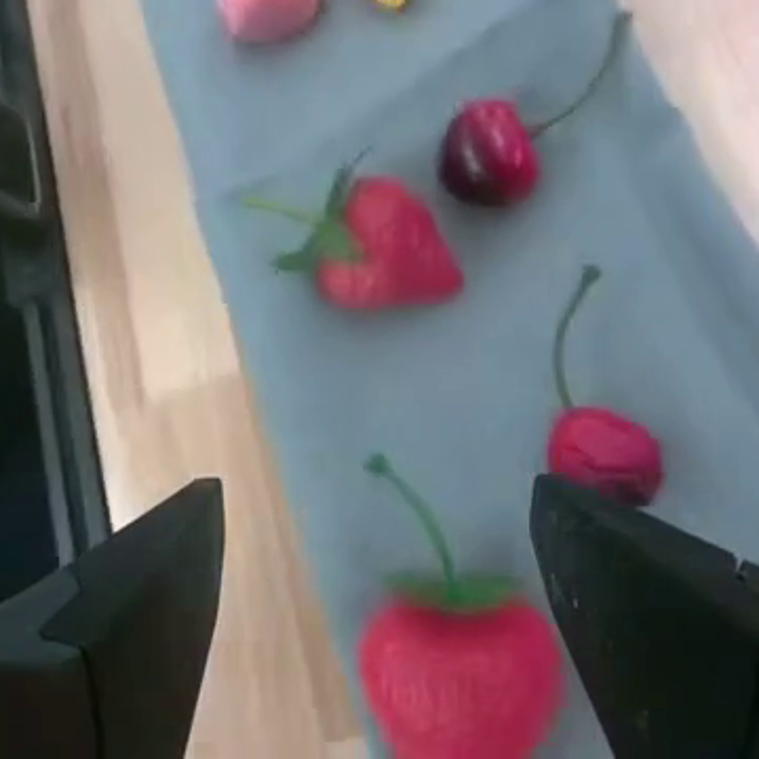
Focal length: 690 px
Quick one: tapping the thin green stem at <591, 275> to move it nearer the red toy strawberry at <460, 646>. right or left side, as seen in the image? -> right
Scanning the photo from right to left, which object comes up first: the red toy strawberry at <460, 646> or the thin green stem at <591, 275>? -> the thin green stem
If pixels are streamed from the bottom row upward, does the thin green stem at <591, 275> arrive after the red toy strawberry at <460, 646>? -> yes
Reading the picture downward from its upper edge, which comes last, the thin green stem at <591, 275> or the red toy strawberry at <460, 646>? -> the red toy strawberry
